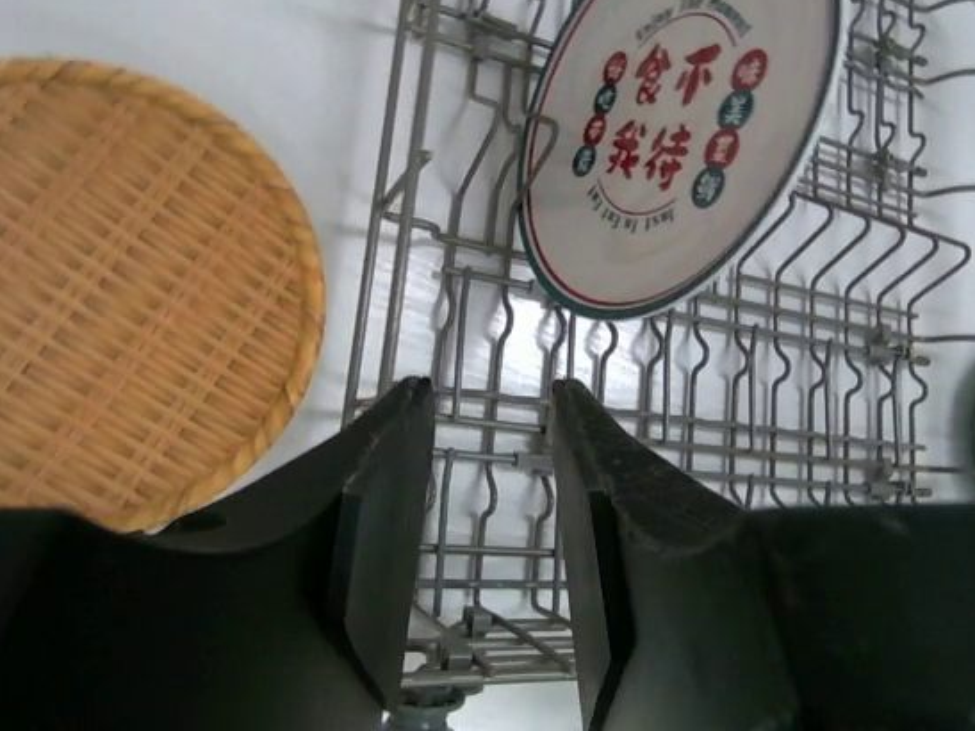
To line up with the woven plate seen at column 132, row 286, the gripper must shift left.
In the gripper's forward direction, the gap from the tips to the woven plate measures 3.7 in.
